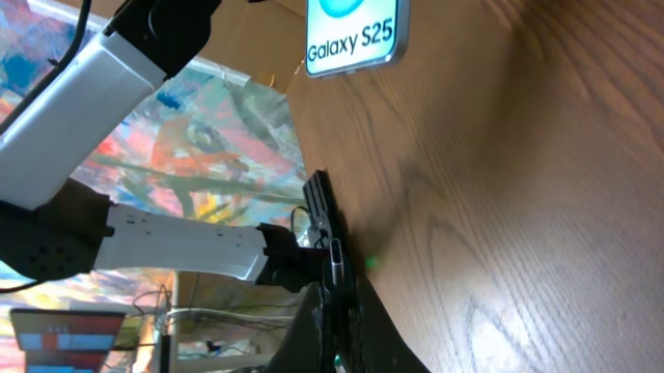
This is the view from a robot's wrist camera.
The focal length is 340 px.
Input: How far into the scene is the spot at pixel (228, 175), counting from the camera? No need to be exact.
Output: 118 cm
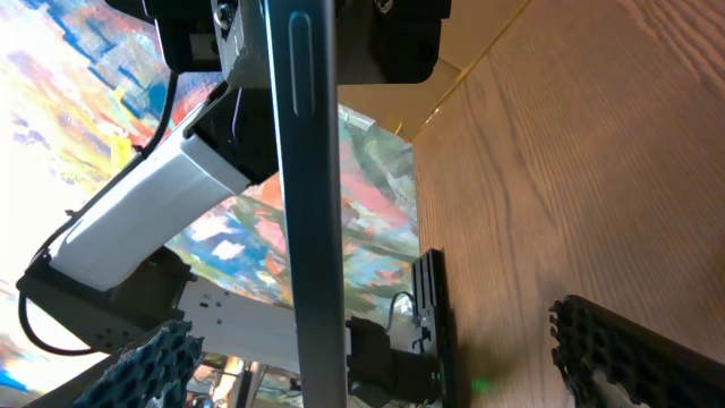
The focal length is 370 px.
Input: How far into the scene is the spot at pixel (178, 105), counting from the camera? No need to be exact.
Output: 89 cm
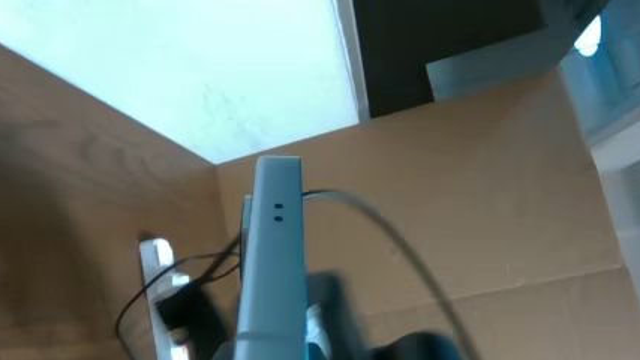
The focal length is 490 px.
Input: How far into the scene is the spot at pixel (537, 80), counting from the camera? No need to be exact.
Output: 105 cm
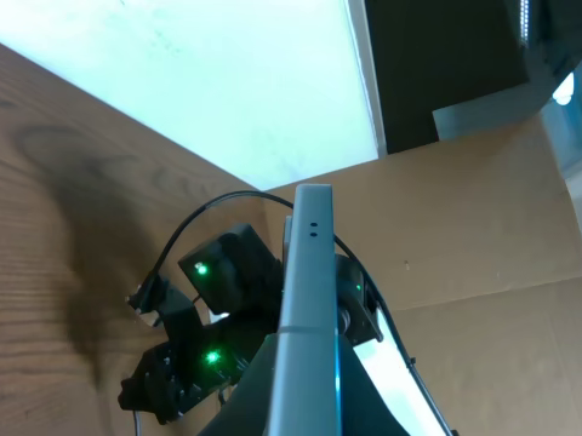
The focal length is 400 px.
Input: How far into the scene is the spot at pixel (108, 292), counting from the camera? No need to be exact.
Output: 49 cm
